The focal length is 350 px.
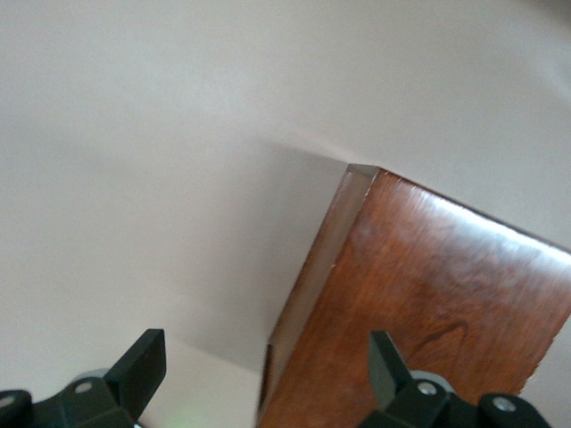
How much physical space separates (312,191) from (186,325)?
32.5cm

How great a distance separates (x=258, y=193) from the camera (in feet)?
1.873

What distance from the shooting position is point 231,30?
531mm

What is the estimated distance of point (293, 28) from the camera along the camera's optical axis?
52.9cm

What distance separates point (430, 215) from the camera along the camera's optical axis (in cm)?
35.7

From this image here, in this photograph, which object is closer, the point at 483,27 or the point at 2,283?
the point at 483,27

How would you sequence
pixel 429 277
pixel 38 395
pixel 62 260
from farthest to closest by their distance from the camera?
pixel 38 395
pixel 62 260
pixel 429 277

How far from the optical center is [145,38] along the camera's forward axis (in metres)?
0.536

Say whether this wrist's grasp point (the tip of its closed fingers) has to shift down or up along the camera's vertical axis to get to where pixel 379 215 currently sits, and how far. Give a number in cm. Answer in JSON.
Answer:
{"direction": "up", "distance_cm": 6.5}

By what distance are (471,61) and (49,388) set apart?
925 mm

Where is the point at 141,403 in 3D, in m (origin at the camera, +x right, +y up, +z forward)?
(-0.054, -0.068, 0.126)

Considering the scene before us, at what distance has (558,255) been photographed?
36.1 centimetres

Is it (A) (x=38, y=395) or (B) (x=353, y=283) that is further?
(A) (x=38, y=395)

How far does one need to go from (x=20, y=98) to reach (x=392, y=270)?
0.626m

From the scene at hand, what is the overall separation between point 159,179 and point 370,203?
372 millimetres

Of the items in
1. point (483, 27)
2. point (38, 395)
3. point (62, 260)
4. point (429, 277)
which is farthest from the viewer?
point (38, 395)

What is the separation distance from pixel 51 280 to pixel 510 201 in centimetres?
79.6

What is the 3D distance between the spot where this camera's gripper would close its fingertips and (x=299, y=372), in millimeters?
252

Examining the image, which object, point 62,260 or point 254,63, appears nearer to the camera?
point 254,63

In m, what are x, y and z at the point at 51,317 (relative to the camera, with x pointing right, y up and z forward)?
(-0.426, -0.180, 0.616)

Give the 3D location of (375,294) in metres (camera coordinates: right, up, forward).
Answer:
(0.094, -0.083, 0.372)

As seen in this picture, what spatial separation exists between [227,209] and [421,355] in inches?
14.07

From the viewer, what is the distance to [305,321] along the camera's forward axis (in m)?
0.385

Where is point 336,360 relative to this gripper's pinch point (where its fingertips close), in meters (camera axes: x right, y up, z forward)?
(0.065, -0.098, 0.222)

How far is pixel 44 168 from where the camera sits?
1.880 ft

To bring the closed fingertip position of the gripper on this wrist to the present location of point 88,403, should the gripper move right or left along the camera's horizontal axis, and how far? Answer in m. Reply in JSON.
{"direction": "left", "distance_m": 0.046}

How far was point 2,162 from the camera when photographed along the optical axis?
0.573 metres
